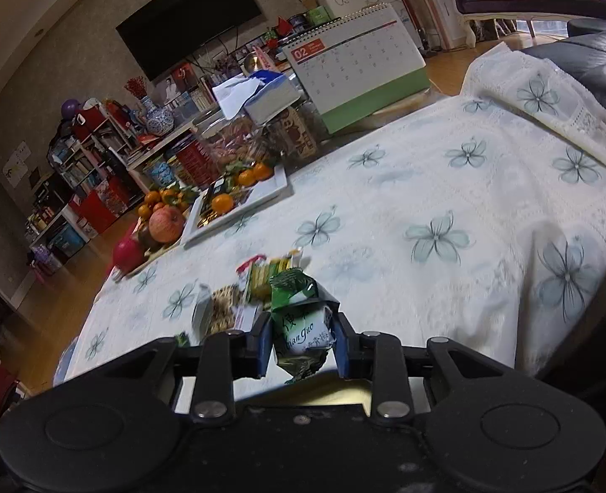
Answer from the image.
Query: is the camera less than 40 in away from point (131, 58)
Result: No
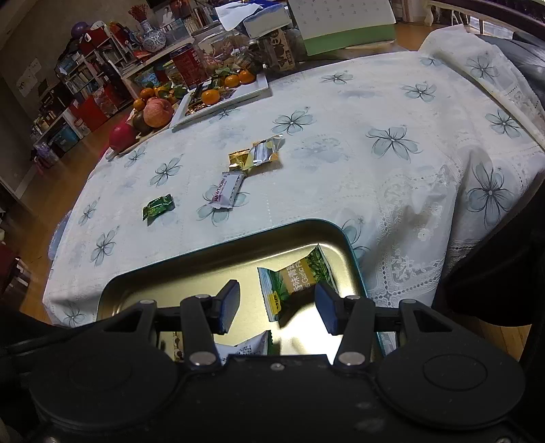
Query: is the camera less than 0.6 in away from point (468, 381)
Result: No
